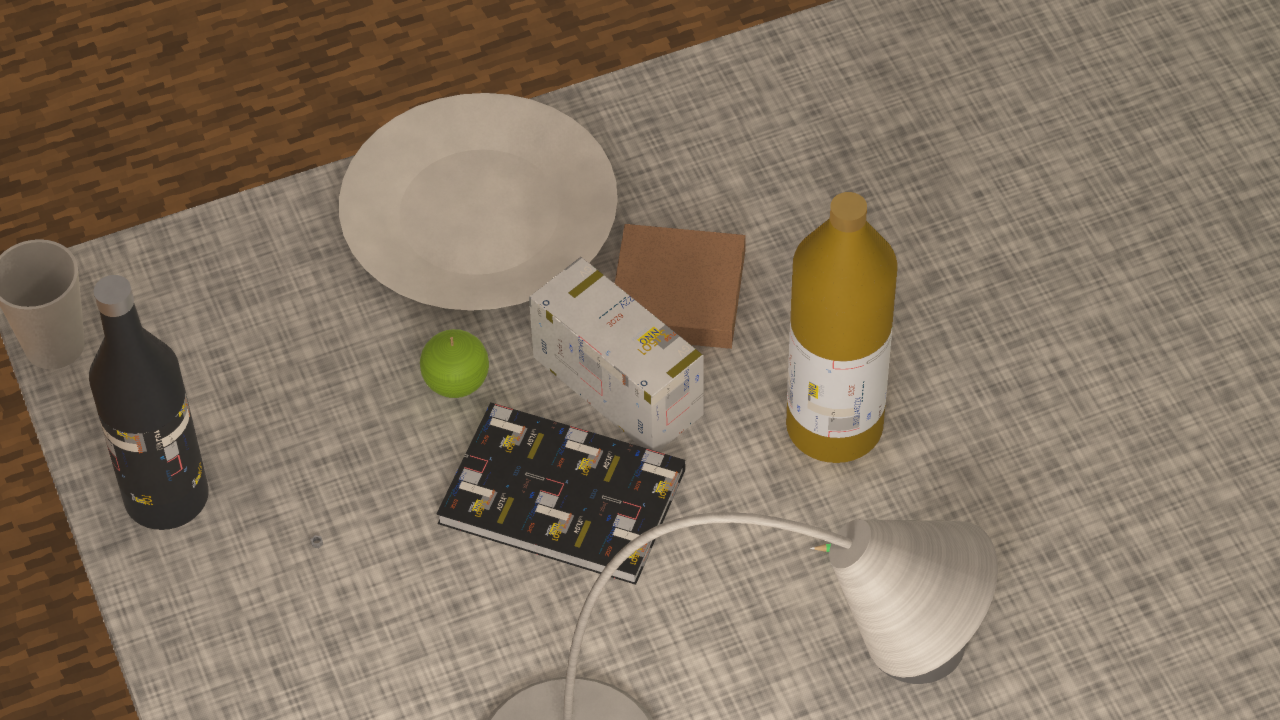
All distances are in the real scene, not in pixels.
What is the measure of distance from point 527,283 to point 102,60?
1240 millimetres

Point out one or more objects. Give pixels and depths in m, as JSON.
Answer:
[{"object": "box", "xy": [685, 279], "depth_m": 2.753}, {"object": "bottle", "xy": [840, 335], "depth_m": 2.509}]

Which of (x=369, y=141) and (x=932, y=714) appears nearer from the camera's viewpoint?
(x=932, y=714)

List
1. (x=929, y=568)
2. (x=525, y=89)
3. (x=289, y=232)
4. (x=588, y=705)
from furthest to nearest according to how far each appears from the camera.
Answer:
1. (x=525, y=89)
2. (x=289, y=232)
3. (x=588, y=705)
4. (x=929, y=568)

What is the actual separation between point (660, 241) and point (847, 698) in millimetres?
498

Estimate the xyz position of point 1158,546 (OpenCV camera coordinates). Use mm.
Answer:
(454, 163, 2608)

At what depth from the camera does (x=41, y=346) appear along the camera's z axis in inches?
106.39

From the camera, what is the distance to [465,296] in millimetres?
2761

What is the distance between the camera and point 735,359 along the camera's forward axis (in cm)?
273.3

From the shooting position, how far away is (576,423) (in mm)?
2694

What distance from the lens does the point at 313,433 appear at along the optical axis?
269.2cm

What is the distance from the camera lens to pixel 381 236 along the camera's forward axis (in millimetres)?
2811

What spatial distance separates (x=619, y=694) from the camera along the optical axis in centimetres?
250.9

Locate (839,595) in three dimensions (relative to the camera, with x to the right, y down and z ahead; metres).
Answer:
(0.173, 0.204, 2.584)

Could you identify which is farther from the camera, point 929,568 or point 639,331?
point 639,331

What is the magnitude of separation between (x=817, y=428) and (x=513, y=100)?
1.625ft

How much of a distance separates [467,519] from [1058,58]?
0.785 metres

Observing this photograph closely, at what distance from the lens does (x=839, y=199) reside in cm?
244.3
